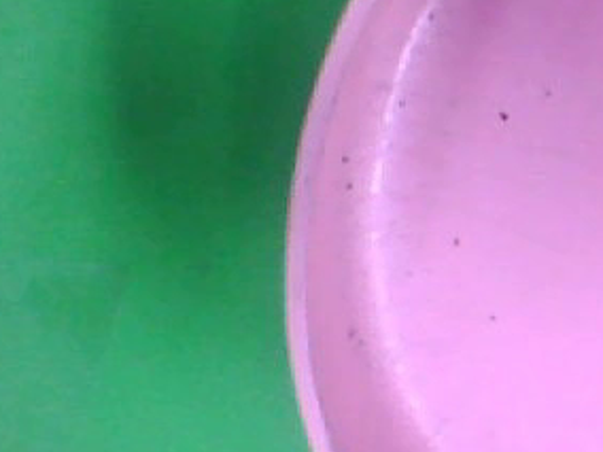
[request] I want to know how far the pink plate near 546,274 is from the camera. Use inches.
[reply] 7.2 inches
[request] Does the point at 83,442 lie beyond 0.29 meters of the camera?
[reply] no
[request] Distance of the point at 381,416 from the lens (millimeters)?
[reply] 183 millimeters
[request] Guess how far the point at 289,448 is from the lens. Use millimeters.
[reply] 196 millimeters
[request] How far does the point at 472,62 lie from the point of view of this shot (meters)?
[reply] 0.166 meters
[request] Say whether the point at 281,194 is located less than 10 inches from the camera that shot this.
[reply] yes
